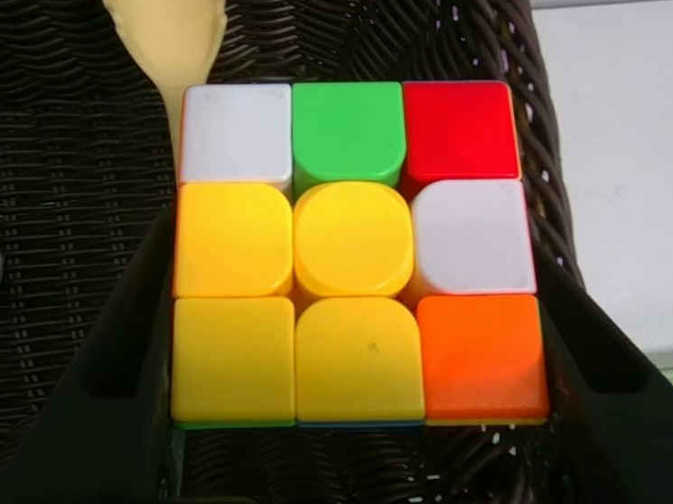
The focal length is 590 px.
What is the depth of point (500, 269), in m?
0.10
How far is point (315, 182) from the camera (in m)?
0.10
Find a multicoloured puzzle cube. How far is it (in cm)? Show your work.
Location: (355, 311)
Opposite edges: (175, 256), (530, 253)
Size in the image = sqrt((530 - 175)**2 + (256 - 253)**2) = 355 px
Actual size ~ 6.1 cm
Distance = focal length * actual size / size in the image = 590 * 6.1 / 355 = 10.1 cm
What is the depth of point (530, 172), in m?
0.15
